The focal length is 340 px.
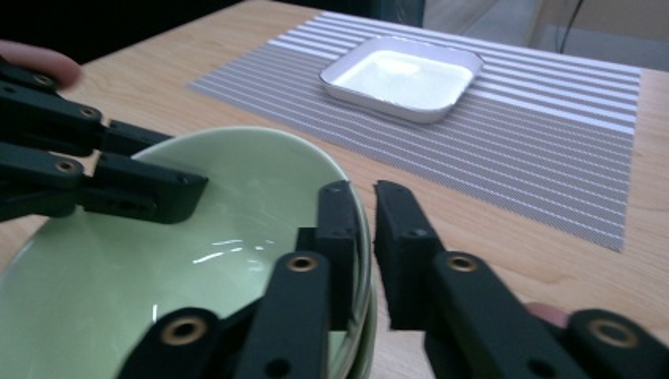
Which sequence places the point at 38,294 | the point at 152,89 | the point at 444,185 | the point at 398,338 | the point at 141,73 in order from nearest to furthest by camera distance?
1. the point at 38,294
2. the point at 398,338
3. the point at 444,185
4. the point at 152,89
5. the point at 141,73

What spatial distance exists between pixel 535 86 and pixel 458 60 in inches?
3.54

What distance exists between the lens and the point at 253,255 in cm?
16.4

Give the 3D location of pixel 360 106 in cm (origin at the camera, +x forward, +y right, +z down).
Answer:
(36.0, 2.8, -8.6)

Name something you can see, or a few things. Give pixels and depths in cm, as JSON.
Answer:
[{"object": "bowl", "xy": [125, 253], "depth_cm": 13.1}]

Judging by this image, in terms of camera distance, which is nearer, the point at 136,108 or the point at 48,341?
the point at 48,341

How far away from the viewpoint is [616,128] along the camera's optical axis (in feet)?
1.032

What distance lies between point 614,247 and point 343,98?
0.859 ft

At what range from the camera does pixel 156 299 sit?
0.142 metres

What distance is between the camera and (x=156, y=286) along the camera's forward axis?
5.63 inches

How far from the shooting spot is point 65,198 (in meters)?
0.093

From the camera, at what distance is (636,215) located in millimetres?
242

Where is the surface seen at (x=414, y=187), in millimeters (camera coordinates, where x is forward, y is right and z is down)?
(273, 64, -2)

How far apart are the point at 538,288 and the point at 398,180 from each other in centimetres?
12.2

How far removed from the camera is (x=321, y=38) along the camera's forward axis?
50.0 cm

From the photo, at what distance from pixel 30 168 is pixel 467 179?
265mm

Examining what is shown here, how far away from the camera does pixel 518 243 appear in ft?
0.757

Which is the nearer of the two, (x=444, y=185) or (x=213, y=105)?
(x=444, y=185)
